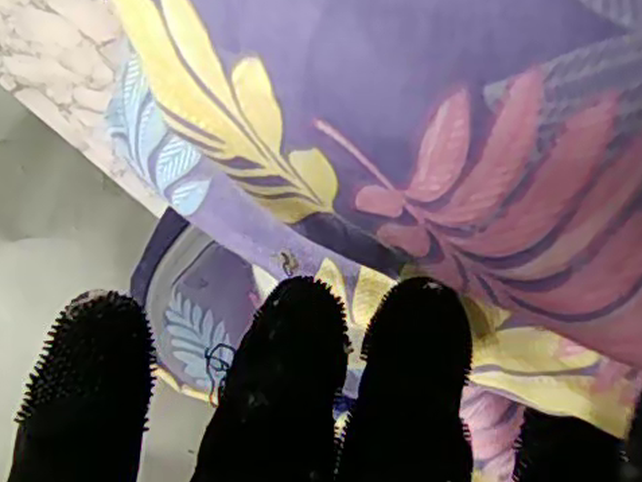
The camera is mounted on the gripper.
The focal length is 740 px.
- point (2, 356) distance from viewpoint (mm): 762
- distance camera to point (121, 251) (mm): 837
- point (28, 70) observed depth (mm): 444
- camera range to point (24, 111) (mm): 705
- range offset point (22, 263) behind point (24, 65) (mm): 311
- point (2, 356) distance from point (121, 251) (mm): 165
